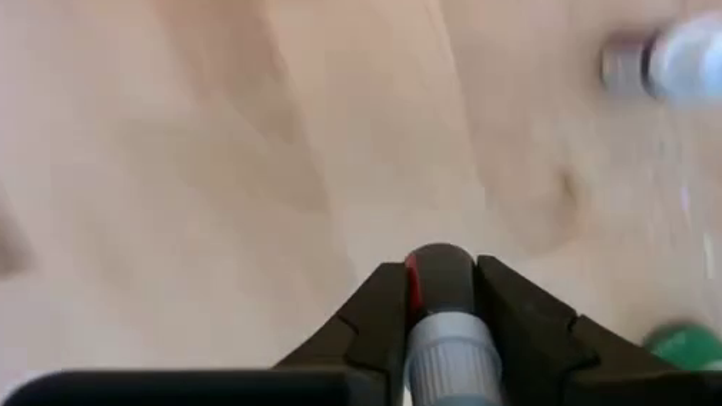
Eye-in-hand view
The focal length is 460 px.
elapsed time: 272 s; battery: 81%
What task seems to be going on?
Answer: The gripper seems to be picking up or moving a small item with a ribbed, light grey part.
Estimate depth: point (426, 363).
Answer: Approx. 73 millimetres.
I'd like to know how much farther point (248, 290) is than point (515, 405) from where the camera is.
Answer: Approx. 79 millimetres.
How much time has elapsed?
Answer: 272 s
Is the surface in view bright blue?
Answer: No, it is a light, wood-like tan colour.
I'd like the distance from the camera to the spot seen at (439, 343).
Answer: Approx. 74 millimetres.
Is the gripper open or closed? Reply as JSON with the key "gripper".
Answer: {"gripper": "closed"}
